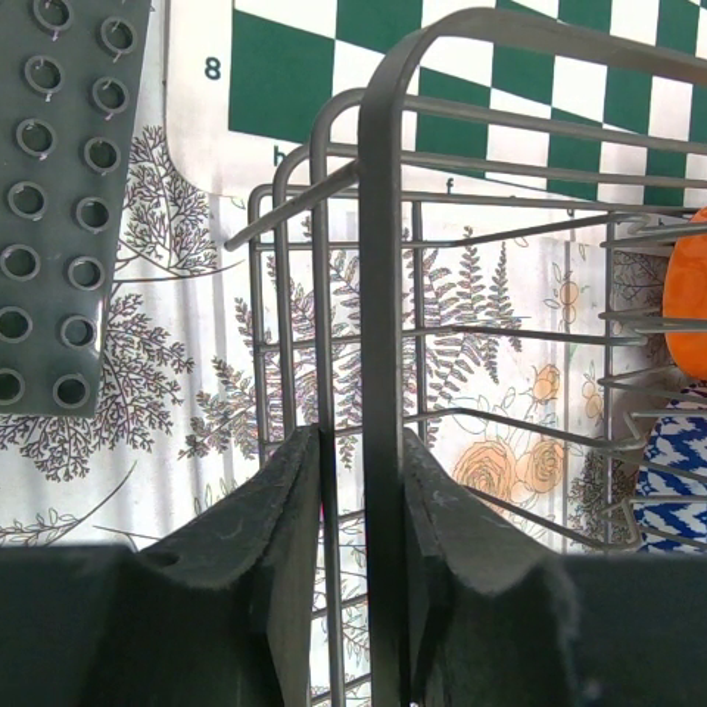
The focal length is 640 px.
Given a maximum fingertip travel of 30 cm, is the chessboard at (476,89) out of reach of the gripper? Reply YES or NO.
NO
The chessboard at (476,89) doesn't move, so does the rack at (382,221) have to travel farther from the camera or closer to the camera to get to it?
farther
